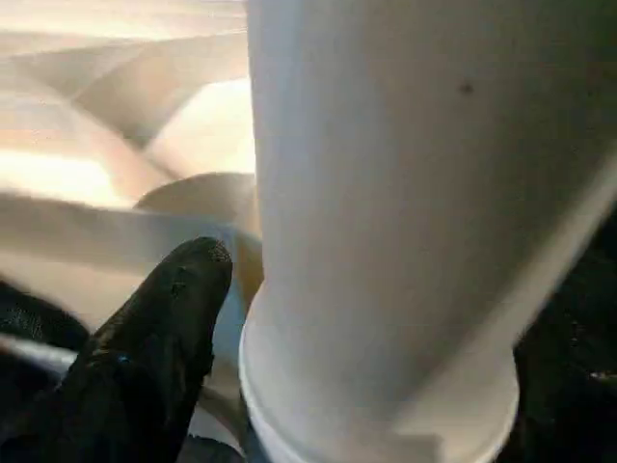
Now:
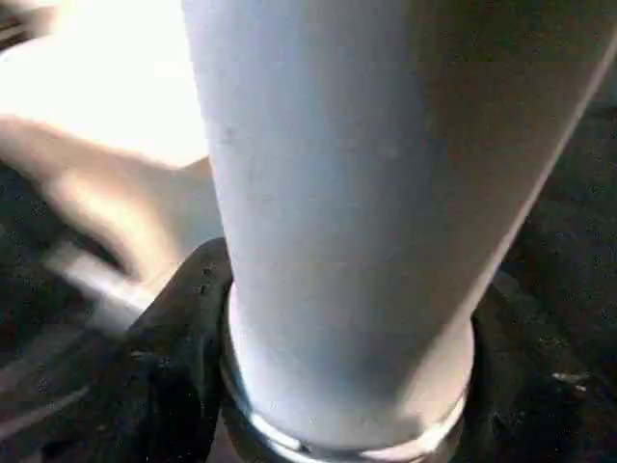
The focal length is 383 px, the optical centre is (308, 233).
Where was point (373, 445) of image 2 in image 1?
out of view
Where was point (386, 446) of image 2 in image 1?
out of view
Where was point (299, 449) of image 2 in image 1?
out of view
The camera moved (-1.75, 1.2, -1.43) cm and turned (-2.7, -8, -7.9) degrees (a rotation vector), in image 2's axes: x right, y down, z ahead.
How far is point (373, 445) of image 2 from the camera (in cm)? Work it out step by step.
In image 1: out of view, so can't triangulate
Estimated depth ≈ 7.5 cm
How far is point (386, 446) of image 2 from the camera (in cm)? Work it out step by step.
In image 1: out of view, so can't triangulate
Estimated depth ≈ 7.5 cm
